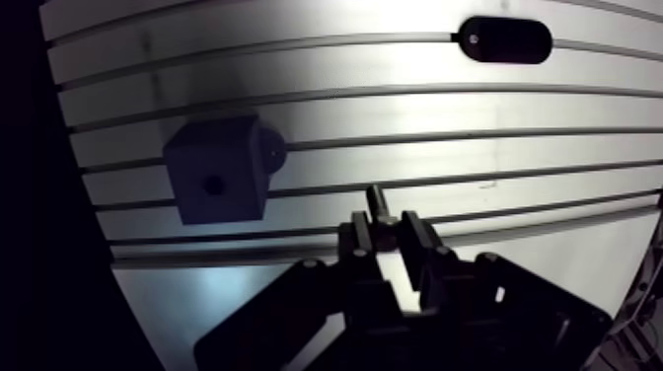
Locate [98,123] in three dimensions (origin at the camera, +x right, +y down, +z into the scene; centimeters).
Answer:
(-23.8, -7.1, 35.8)

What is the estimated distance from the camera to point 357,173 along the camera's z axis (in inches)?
15.11

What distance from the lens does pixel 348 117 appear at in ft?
1.173

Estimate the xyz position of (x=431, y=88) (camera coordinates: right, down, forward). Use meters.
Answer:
(0.112, -0.099, 0.349)

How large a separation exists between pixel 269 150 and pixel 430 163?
0.164 meters

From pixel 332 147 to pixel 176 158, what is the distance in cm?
15.3

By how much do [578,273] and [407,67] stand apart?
40.0cm

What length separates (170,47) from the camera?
0.320 meters

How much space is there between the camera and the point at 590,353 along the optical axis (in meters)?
0.088

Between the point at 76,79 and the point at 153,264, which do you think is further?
the point at 153,264

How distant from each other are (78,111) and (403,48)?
1.114ft

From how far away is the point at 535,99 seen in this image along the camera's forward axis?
34.5 centimetres

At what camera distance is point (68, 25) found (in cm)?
29.8

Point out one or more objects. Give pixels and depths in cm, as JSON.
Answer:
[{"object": "blue block", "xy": [219, 183], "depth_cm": 30.8}]

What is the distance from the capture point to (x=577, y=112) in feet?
1.151

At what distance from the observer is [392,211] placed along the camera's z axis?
1.330 feet

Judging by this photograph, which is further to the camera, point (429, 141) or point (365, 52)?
point (429, 141)
